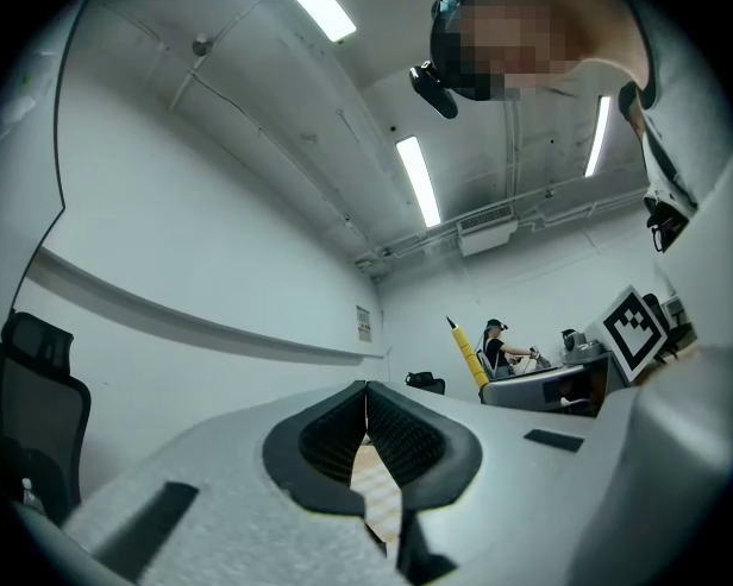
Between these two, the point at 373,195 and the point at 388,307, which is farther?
the point at 388,307

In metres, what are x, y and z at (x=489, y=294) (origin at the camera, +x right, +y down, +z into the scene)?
(2.012, 0.020, 2.611)

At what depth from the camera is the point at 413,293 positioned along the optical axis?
3230mm

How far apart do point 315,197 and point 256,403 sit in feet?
7.20

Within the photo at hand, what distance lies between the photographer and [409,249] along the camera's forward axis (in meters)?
2.95

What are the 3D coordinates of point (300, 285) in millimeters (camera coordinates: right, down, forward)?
(-676, -73, 1769)

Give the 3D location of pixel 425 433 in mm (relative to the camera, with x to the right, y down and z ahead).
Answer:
(25, 60, 63)

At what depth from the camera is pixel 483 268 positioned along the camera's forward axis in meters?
2.78

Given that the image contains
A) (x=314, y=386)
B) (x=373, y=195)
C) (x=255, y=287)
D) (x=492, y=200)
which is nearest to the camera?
(x=255, y=287)

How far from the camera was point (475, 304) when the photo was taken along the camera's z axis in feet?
8.77

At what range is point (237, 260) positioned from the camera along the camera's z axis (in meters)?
1.20

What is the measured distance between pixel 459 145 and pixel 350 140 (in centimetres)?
135.1

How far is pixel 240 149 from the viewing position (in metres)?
1.27

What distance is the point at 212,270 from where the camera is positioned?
1.00 meters

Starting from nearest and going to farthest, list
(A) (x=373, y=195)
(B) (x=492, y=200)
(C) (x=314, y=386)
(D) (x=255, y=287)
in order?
(D) (x=255, y=287) < (C) (x=314, y=386) < (A) (x=373, y=195) < (B) (x=492, y=200)

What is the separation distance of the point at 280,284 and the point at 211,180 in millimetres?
1121

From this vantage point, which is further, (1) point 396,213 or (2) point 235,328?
(1) point 396,213

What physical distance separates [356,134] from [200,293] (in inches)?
80.82

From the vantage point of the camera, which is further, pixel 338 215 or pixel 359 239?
pixel 359 239

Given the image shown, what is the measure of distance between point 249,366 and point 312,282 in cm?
107.9

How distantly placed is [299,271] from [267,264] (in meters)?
0.39

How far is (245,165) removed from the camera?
4.717 feet

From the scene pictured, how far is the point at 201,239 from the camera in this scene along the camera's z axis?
0.96 metres
